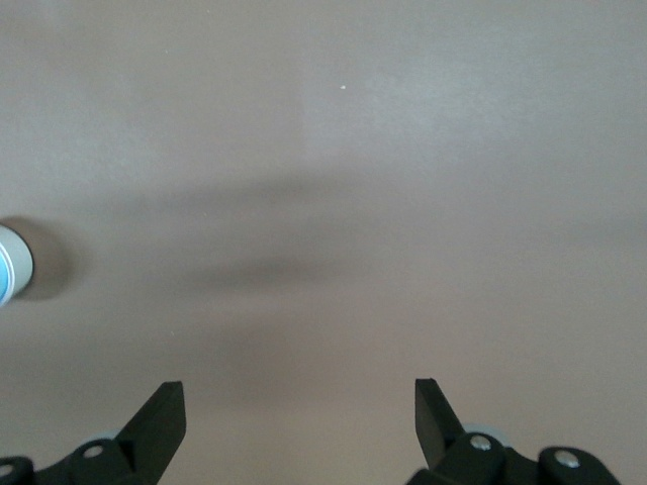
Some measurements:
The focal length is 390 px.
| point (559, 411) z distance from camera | 52.8 centimetres |
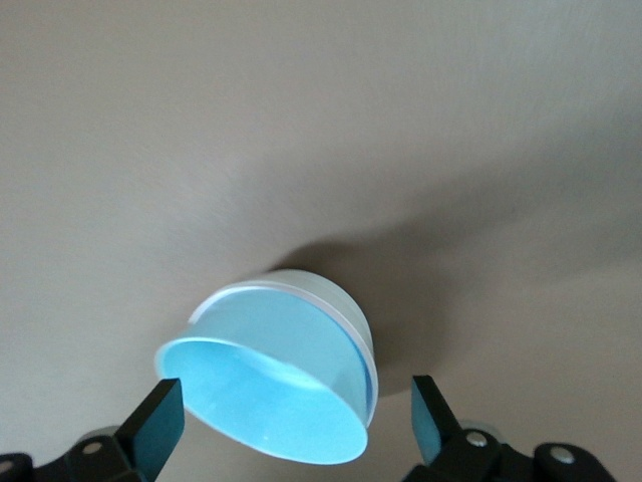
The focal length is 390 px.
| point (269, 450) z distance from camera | 22.4 centimetres |
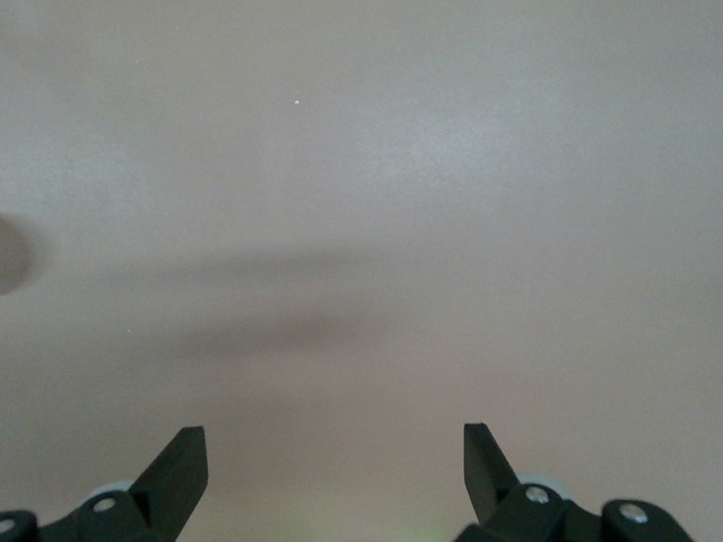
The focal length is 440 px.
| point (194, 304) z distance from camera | 61.4 centimetres |
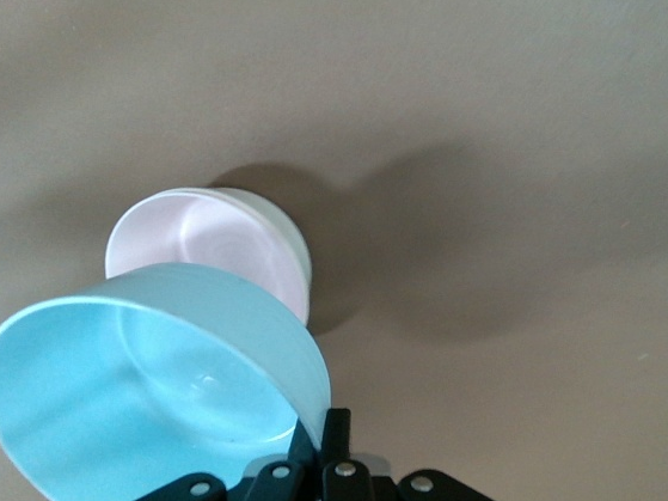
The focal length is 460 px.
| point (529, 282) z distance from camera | 26.4 centimetres |
